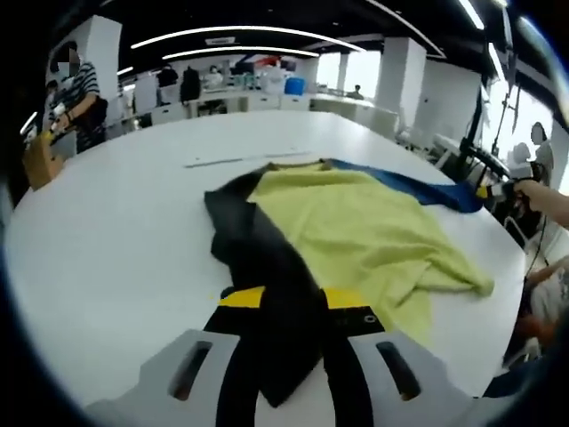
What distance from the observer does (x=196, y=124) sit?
2.147 feet

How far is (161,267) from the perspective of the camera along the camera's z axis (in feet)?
0.54

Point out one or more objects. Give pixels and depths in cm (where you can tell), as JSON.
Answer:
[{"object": "black sleeve", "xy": [253, 245]}, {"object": "white table", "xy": [107, 231]}, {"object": "blue sleeve", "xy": [418, 189], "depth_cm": 34.8}, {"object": "striped shirt", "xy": [80, 93]}]

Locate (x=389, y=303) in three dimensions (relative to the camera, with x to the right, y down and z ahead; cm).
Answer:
(9.0, 8.7, 14.1)

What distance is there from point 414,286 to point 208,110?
477.6 centimetres

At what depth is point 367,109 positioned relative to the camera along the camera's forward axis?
2.48m

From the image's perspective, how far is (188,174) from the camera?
321 mm

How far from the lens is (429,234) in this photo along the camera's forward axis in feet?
0.74

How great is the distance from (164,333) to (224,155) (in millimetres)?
369

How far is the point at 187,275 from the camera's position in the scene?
0.540ft

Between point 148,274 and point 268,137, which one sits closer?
point 148,274

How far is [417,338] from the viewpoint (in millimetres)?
119

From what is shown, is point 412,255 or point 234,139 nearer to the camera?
point 412,255

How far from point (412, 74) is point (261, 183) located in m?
4.42

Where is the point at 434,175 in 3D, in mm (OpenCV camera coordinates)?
(430, -102, 448)

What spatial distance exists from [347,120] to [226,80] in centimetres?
530.2

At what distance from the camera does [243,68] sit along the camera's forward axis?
170.30 inches

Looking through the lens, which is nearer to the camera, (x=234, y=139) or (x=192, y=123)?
(x=234, y=139)
